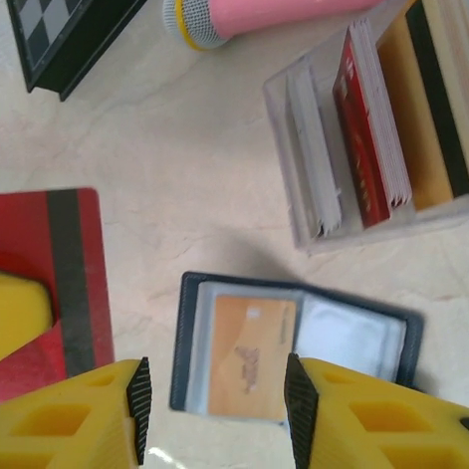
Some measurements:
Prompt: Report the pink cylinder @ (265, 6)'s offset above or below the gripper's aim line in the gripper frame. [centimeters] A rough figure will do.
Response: up 9 centimeters

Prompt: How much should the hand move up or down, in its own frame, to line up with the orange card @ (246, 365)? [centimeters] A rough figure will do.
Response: down 13 centimeters

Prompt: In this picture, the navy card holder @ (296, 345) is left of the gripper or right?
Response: right

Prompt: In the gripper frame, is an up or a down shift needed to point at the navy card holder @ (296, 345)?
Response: down

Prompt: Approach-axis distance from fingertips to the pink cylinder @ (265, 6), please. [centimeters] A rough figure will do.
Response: 22 centimeters

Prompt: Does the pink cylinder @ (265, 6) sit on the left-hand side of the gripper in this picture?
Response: no

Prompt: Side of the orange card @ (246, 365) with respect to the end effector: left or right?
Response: right

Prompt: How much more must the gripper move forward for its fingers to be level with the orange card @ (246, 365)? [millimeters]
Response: 131 millimeters

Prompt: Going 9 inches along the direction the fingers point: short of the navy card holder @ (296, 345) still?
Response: no

